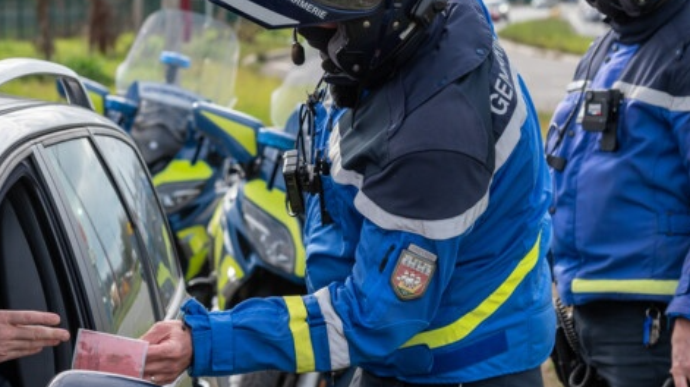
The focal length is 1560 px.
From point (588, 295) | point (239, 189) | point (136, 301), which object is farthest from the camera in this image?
point (239, 189)

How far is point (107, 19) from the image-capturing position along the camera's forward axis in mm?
31019

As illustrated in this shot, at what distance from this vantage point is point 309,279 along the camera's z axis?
3223 mm

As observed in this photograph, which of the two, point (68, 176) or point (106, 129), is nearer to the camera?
point (68, 176)

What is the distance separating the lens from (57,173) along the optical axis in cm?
312

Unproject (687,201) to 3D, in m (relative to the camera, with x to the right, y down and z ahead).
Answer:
(0.88, 0.02, 4.04)

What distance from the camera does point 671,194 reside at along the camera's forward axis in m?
4.04

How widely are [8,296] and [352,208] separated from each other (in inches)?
27.0

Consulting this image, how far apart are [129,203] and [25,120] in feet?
2.36

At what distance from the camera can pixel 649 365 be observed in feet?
13.3

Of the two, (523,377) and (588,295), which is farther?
(588,295)

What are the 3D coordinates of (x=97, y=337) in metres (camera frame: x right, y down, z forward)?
(-0.42, 0.25, 2.66)

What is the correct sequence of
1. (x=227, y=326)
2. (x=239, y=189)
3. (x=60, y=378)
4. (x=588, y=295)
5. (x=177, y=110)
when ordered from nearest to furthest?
(x=60, y=378) → (x=227, y=326) → (x=588, y=295) → (x=239, y=189) → (x=177, y=110)

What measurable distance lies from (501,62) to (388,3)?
1.04ft

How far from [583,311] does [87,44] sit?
32161 millimetres

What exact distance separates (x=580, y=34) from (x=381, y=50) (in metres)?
54.4

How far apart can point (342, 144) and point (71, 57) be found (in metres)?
21.6

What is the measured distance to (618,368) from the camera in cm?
410

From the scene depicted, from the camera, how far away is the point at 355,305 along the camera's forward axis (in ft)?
9.51

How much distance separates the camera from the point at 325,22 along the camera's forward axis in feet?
9.58

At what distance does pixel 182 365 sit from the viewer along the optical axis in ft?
9.24

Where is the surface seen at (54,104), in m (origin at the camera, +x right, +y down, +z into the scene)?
(-0.65, -0.20, 3.51)

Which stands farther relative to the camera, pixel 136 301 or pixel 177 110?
pixel 177 110
